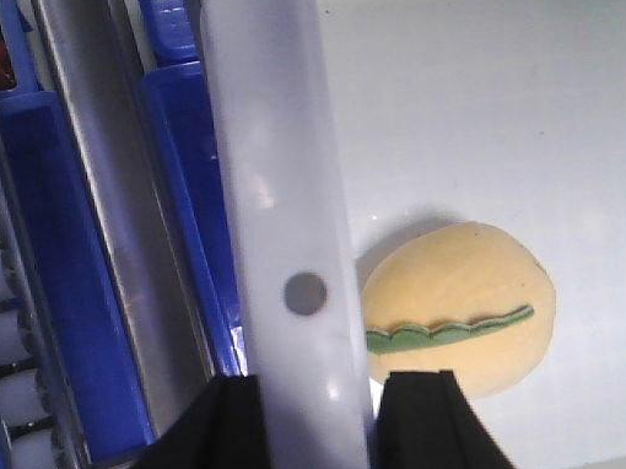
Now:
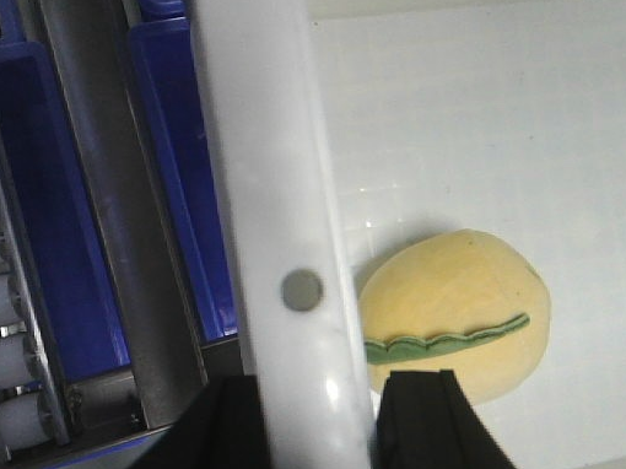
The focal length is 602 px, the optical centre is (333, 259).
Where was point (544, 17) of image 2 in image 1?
[586, 100]
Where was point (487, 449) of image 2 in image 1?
on the gripper
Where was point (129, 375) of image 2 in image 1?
hidden
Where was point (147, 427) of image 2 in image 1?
out of view
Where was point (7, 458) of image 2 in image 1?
out of view
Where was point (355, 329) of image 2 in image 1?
moved
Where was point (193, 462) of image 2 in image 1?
on the gripper
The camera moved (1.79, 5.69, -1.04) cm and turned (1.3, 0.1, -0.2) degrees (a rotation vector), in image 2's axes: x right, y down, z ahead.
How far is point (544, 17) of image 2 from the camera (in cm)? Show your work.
In image 1: (586, 100)
Lens distortion: small
Corrected for the turn = (586, 100) rotated by (-1.3, -0.1, 0.2) degrees = (584, 116)
Disparity in y = 116 - 17 = 99 px
Pixels from centre = 116 - 259 = -143 px
Depth = (focal length * move down - pixels from centre * move ahead) / disparity = (602 * 5.69 - (-143) * (-1.04)) / 99 = (3425.38 - 148.72) / 99 = 3276.66 / 99 = 33.1 cm
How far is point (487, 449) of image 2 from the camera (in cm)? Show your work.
In image 1: it moves with the camera, so can't triangulate
Estimated depth ~ 8.5 cm
